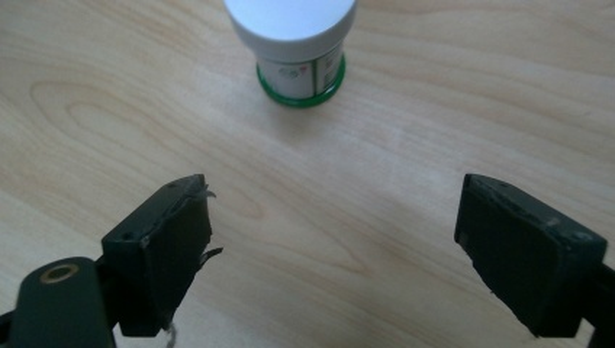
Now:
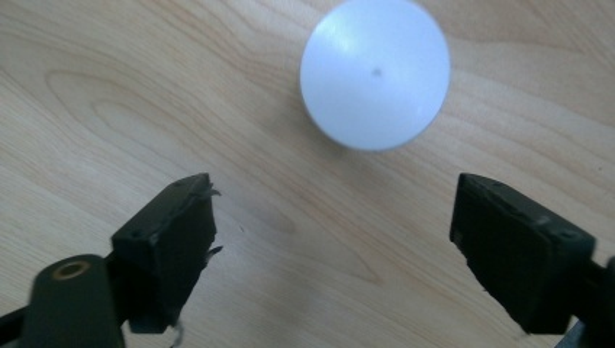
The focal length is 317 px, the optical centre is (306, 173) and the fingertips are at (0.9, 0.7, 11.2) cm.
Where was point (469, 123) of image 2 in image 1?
[432, 85]
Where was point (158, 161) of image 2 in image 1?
[123, 154]
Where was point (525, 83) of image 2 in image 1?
[476, 42]
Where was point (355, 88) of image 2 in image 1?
out of view
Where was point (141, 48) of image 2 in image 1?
[116, 55]
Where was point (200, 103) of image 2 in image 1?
[165, 95]
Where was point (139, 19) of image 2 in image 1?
[116, 34]
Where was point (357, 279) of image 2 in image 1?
[342, 270]
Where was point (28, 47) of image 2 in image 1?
[20, 65]
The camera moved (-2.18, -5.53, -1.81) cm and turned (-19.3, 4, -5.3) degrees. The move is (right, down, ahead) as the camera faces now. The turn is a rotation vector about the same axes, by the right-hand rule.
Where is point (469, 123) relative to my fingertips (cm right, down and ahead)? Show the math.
In image 1: (432, 85)
Lens distortion: small
Without the rotation = (432, 85) rotated by (19.3, -4, 5.3) degrees = (439, -29)
Shift in y = -29 - 123 = -152 px
Pixels from centre = -29 - 173 = -202 px
Depth = (focal length · move down - pixels from centre · move ahead) / shift = (317 · (-5.53) - (-202) · (-1.81)) / (-152) = (-1753.01 - 365.62) / (-152) = -2118.63 / (-152) = 13.9 cm
Right of the camera = (x - centre x) · depth / focal length = (469 - 306) · 13.9 / 317 = 7.1 cm
Down from the camera = (y - centre y) · depth / focal length = (123 - 173) · 13.9 / 317 = -2.2 cm
From the fingertips = (right, down, depth) - fingertips = (7.1, -2.2, 13.9) - (0.9, 0.7, 11.2) = (6.2, -2.9, 2.7) cm
Between the fingers? no
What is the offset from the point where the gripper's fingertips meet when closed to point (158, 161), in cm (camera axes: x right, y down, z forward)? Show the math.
In image 1: (123, 154)
Lens distortion: small
Without the rotation = (123, 154) rotated by (19.3, -4, 5.3) degrees = (81, 15)
Shift in y = 15 - 161 = -146 px
Pixels from centre = 15 - 173 = -158 px
Depth = (focal length · move down - pixels from centre · move ahead) / shift = (317 · (-5.53) - (-158) · (-1.81)) / (-146) = (-1753.01 - 285.98) / (-146) = -2038.99 / (-146) = 14.0 cm
Right of the camera = (x - centre x) · depth / focal length = (158 - 306) · 14.0 / 317 = -6.5 cm
Down from the camera = (y - centre y) · depth / focal length = (161 - 173) · 14.0 / 317 = -0.5 cm
From the fingertips = (right, down, depth) - fingertips = (-6.5, -0.5, 14.0) - (0.9, 0.7, 11.2) = (-7.4, -1.2, 2.8) cm
Between the fingers? no
